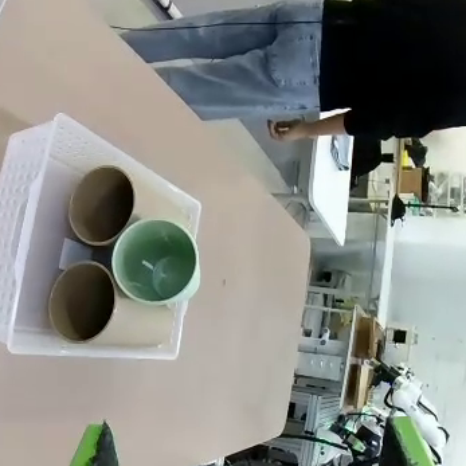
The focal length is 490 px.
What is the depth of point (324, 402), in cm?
280.4
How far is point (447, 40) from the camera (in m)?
1.081
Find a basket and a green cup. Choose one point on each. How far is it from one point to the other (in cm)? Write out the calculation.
Basket: at (12, 224), depth ≈ 41.0 cm
Green cup: at (155, 261), depth ≈ 52.1 cm
Offset across the image ≈ 11.9 cm
Depth offset = 52.1 − 41.0 = 11.1 cm
Straight-line distance = √(offset across the image² + depth offset²) = √(11.9² + 11.1²) = 16.3 cm
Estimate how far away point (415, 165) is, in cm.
438.4
